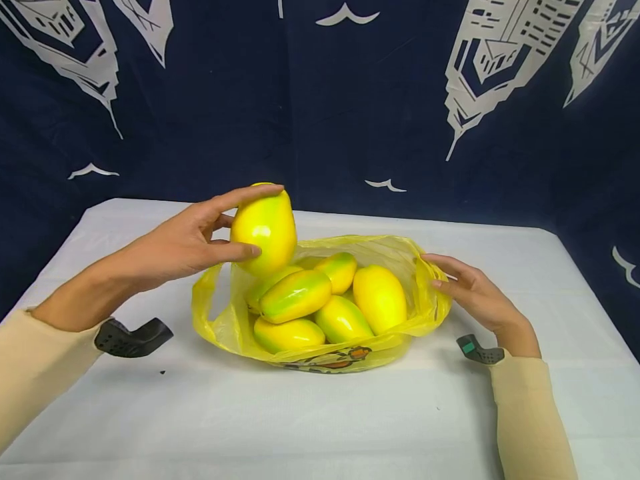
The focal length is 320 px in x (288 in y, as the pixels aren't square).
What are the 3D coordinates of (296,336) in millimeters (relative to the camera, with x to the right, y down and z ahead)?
(-33, 154, 457)

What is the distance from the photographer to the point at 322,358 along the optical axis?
42.7 cm

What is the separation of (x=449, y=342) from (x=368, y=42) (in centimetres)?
51.0

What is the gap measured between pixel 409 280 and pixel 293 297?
8.41 inches

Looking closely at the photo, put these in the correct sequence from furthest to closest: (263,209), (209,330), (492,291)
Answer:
1. (492,291)
2. (209,330)
3. (263,209)

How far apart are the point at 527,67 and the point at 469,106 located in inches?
3.48

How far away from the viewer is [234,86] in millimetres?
475

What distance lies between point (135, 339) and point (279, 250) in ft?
0.496

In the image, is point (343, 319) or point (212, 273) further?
point (343, 319)

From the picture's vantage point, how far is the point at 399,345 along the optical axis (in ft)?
1.472

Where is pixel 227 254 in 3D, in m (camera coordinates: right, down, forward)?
(-0.079, 0.014, 0.279)

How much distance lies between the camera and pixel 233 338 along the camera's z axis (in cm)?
39.4

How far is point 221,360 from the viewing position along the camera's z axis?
467 millimetres

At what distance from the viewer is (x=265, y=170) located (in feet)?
2.028

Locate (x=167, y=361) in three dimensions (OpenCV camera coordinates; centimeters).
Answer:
(-21.8, 19.3, 46.8)

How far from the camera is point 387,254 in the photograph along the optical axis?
52.9 centimetres

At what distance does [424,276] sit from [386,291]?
0.063 m

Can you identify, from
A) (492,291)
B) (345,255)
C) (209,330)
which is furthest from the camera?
(345,255)

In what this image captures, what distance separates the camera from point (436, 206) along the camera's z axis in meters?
0.675

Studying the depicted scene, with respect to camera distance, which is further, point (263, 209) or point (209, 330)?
point (209, 330)

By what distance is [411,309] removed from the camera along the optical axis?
19.87 inches

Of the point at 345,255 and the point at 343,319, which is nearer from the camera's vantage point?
the point at 343,319

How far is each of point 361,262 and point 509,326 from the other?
0.258 m
